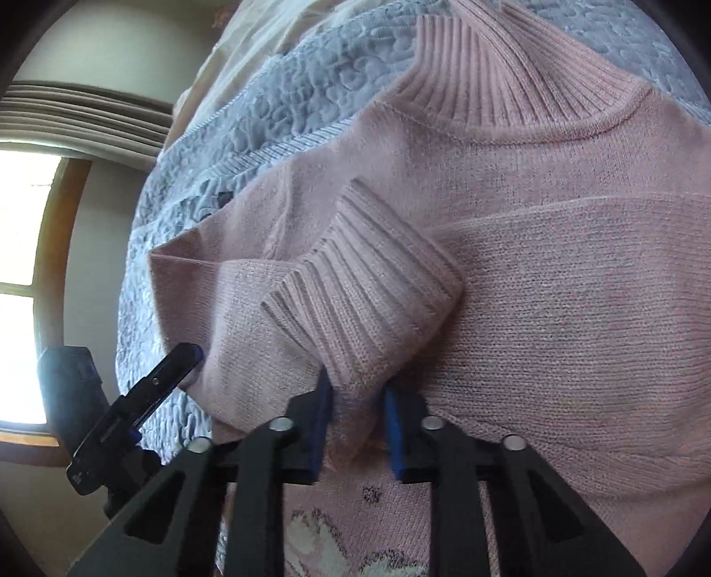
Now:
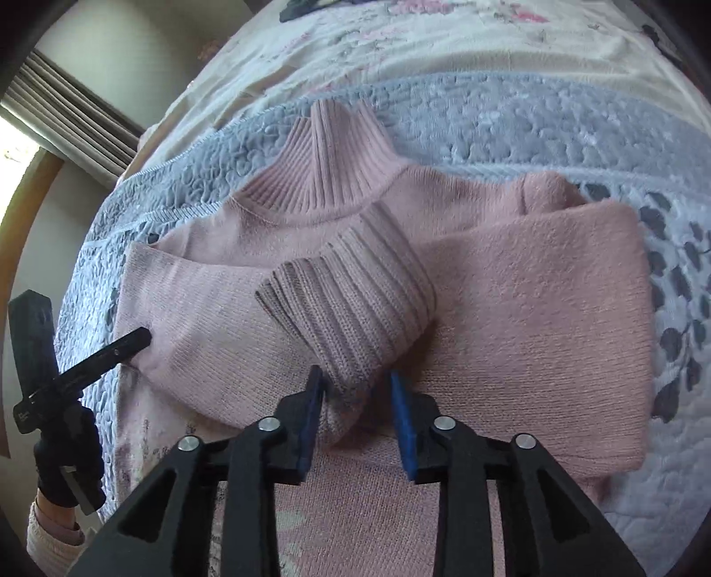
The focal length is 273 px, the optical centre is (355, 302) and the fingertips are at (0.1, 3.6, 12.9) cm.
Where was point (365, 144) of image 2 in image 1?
[561, 46]
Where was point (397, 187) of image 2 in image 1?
[645, 111]
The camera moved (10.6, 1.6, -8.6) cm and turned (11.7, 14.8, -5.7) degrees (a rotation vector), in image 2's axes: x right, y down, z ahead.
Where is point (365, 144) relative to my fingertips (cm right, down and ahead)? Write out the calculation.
Match in image 1: (561, 46)
Lens distortion: too large to triangulate
Depth ≈ 21.6 cm
Right of the camera ≈ 0.9 cm
Down from the camera ≈ -14.2 cm
From the fingertips = (right, down, depth) − fingertips = (0.9, -14.2, 21.6) − (0.1, 3.6, 12.9) = (0.8, -17.8, 8.7) cm
If I closed now, would that point be between the fingertips? no
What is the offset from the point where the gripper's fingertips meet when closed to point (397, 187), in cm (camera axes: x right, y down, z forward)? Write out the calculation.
Match in image 1: (645, 111)
Lens distortion: too large to triangulate
Depth ≈ 18.4 cm
Right of the camera ≈ 3.1 cm
Down from the camera ≈ -8.3 cm
From the fingertips = (right, down, depth) − fingertips = (3.1, -8.3, 18.4) − (0.1, 3.6, 12.9) = (3.0, -11.9, 5.5) cm
If I closed now, would that point be between the fingertips? no
